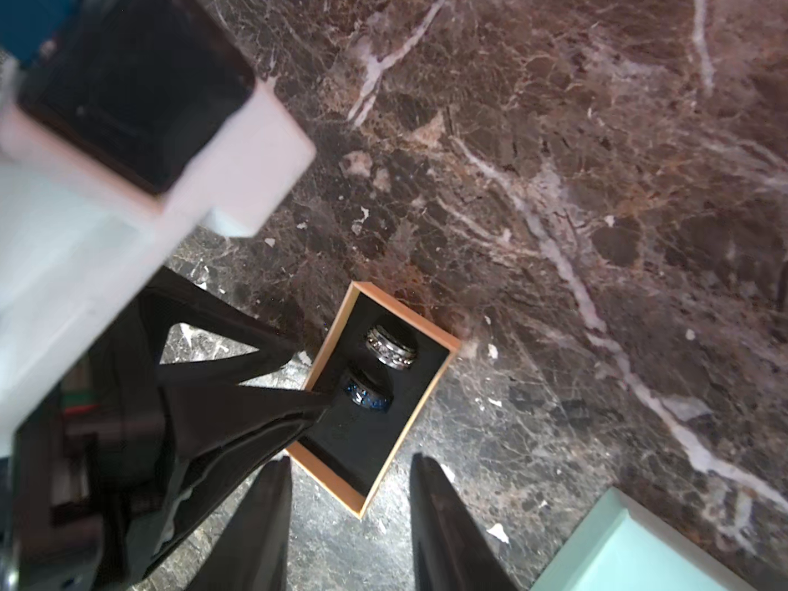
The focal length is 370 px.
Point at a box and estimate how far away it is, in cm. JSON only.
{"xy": [347, 448], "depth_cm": 17.0}
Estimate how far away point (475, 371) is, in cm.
15.7
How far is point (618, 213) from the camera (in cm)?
14.0
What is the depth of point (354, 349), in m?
0.167
